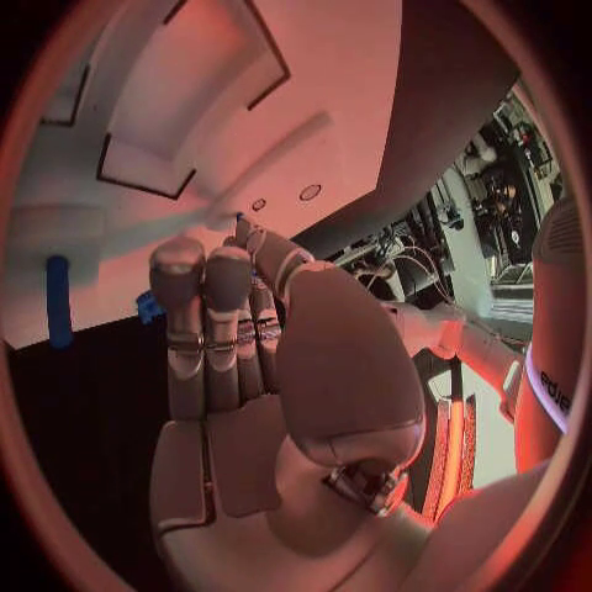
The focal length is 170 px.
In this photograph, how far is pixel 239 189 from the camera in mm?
106

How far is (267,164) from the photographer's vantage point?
0.097 metres

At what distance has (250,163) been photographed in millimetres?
89

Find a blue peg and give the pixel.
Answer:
(58,300)

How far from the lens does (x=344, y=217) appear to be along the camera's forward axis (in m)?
0.278

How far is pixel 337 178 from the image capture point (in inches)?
5.90

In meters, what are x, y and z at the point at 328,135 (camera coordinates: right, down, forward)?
(0.025, -0.089, 0.093)

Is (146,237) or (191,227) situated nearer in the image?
(146,237)

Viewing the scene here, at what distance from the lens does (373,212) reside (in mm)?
319

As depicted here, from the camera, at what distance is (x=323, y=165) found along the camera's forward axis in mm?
124

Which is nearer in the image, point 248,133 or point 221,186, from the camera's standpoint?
point 248,133

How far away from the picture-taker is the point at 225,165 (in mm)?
81

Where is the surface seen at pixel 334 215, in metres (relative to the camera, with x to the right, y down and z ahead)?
(0.068, -0.101, 0.246)

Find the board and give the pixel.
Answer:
[247,74]

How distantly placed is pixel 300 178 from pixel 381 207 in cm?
27.5

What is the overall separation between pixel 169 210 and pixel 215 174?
0.037m

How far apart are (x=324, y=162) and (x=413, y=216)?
23.55 inches

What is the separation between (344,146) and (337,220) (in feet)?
0.554

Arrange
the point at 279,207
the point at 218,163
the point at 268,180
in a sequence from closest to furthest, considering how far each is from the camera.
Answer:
the point at 218,163 < the point at 268,180 < the point at 279,207
